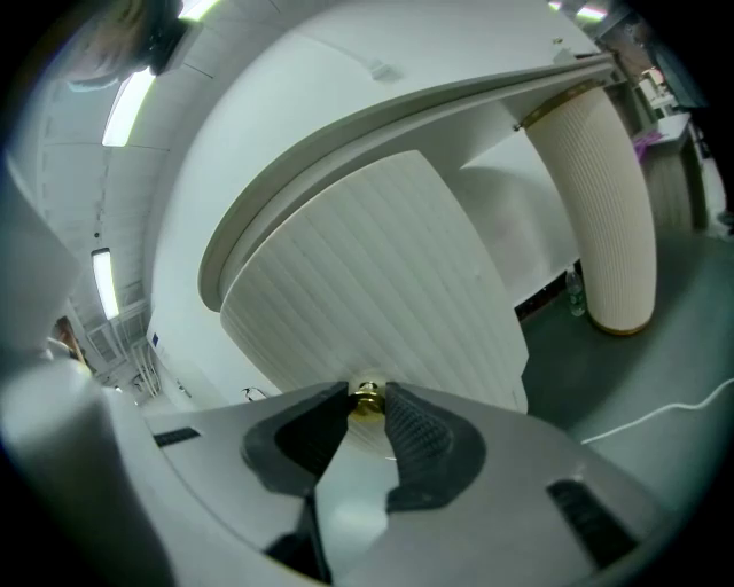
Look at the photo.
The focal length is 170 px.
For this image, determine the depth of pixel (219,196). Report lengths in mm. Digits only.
746
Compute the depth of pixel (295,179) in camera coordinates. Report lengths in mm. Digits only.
114
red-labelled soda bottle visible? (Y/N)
N
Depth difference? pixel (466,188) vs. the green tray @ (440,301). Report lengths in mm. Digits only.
green tray not found
